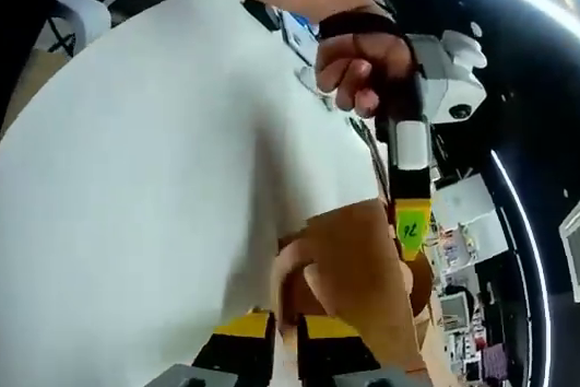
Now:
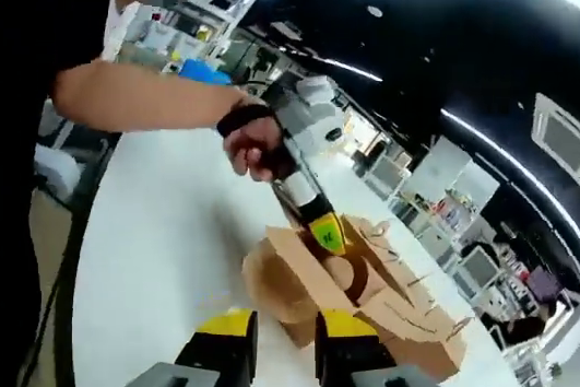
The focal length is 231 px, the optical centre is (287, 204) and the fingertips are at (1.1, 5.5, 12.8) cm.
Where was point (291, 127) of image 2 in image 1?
[427, 67]
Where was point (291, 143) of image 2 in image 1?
[423, 84]
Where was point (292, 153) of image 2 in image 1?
[420, 95]
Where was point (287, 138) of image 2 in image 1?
[421, 75]
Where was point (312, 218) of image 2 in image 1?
[405, 194]
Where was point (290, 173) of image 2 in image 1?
[406, 117]
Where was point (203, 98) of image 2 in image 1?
out of view
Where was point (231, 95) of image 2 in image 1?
out of view
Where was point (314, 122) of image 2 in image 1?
[455, 80]
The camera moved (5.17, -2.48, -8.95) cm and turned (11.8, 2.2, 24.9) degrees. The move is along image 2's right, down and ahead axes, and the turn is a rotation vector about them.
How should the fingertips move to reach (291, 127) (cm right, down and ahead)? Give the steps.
In image 1: (427, 67)
Lens distortion: too large to triangulate
Estimated depth ~ 23.5 cm
Right of the camera ~ 0.4 cm
Down from the camera ~ -8.2 cm
Offset = (right, down, depth) - fingertips = (0.4, -8.2, 23.5) - (1.1, 5.5, 12.8) = (-0.7, -13.7, 10.7) cm
Between the fingers? no
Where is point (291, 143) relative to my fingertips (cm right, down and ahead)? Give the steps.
In image 1: (423, 84)
Lens distortion: too large to triangulate
Estimated depth ~ 23.1 cm
Right of the camera = (x - centre x) * depth / focal length = (291 - 287) * 23.1 / 231 = 0.4 cm
Down from the camera = (y - centre y) * depth / focal length = (143 - 204) * 23.1 / 231 = -6.1 cm
Offset = (right, down, depth) - fingertips = (0.4, -6.1, 23.1) - (1.1, 5.5, 12.8) = (-0.7, -11.6, 10.3) cm
Between the fingers? no
